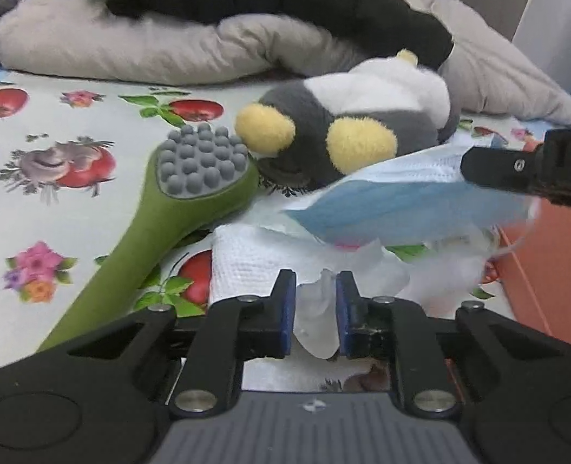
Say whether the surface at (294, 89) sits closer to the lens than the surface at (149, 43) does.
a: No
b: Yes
b: Yes
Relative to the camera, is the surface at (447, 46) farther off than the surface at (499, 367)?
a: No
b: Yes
b: Yes
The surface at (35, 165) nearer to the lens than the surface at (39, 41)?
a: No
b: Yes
b: Yes
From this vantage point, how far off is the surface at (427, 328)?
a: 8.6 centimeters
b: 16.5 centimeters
a: 8.6 centimeters
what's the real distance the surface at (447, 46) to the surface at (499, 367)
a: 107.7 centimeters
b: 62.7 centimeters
b: 62.7 centimeters
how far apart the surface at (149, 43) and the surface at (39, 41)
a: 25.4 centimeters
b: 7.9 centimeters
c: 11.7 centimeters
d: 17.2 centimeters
d: 17.2 centimeters
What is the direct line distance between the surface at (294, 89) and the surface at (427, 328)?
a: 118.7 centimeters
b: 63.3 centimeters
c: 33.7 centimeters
c: 33.7 centimeters
